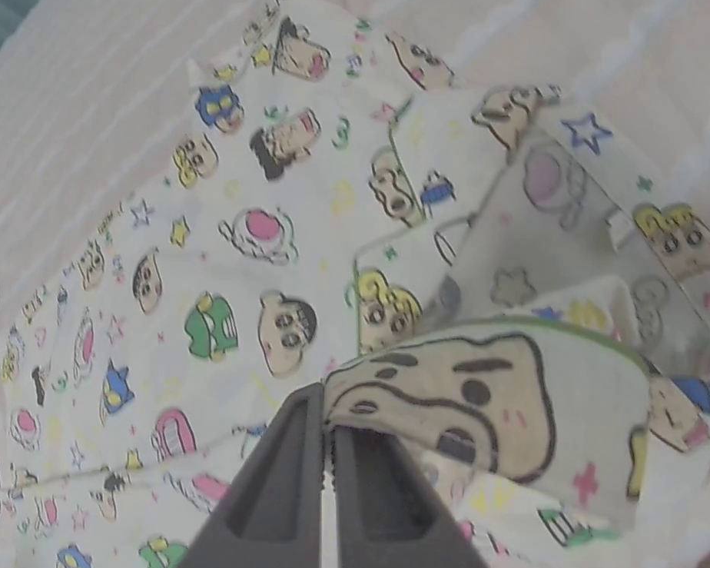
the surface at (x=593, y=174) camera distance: 8 in
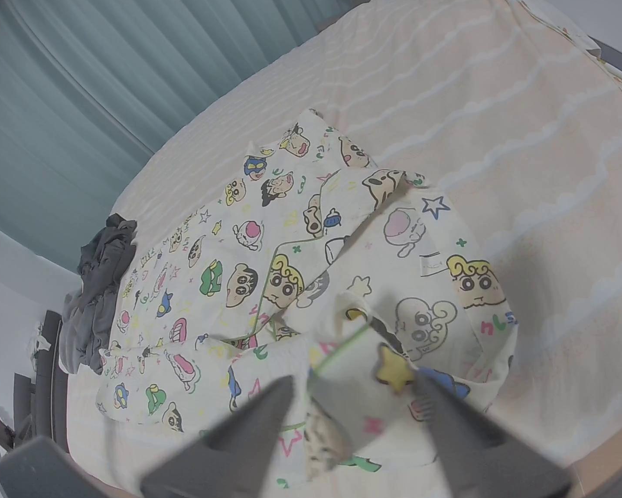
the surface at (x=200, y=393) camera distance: 8 in
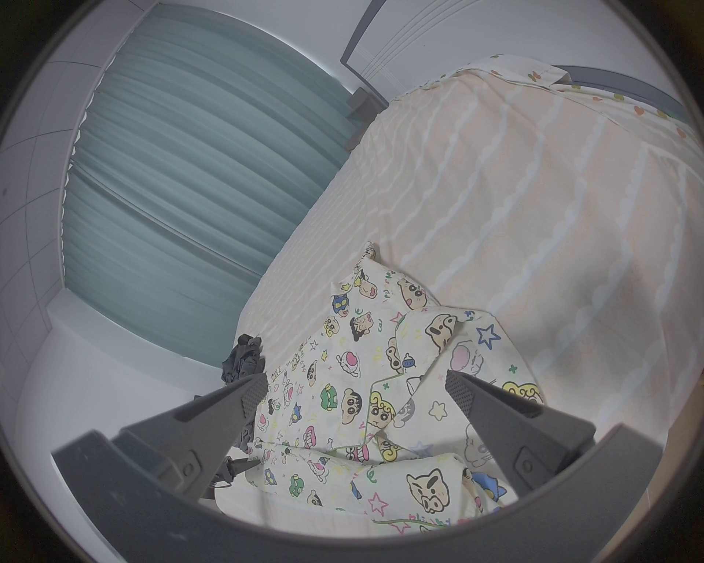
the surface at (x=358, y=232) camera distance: 19 in
